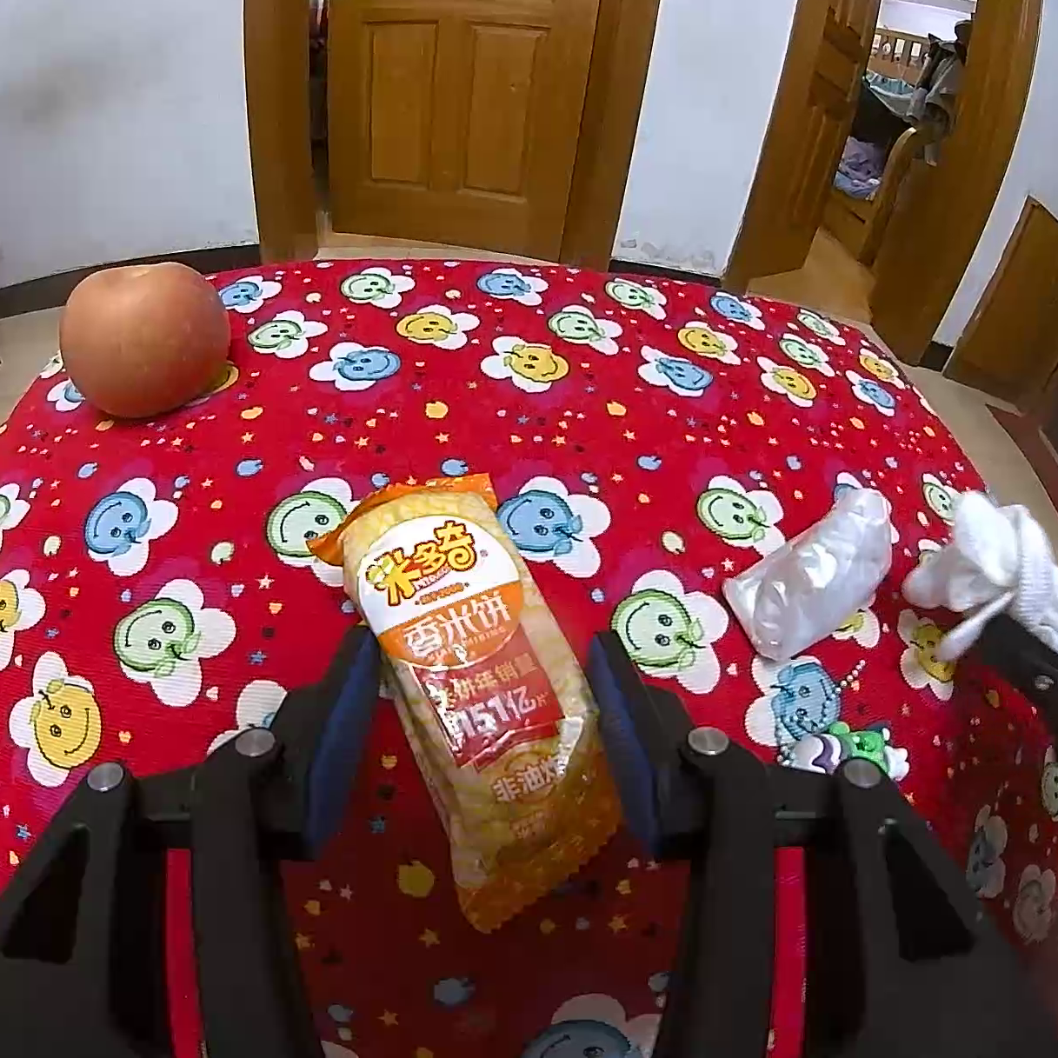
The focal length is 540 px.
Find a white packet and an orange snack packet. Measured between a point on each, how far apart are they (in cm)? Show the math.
White packet: at (797, 596), depth: about 13.0 cm
Orange snack packet: at (493, 698), depth: about 10.2 cm
Offset across the image: about 8.6 cm
Depth offset = 13.0 - 10.2 = 2.8 cm
Total distance = sqrt(offset across the image^2 + depth offset^2) = sqrt(8.6^2 + 2.8^2) = 9.0 cm
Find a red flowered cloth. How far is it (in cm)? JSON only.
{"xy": [681, 428], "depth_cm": 21.0}
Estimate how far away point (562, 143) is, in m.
1.249
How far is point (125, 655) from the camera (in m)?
0.124
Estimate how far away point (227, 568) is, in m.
0.149
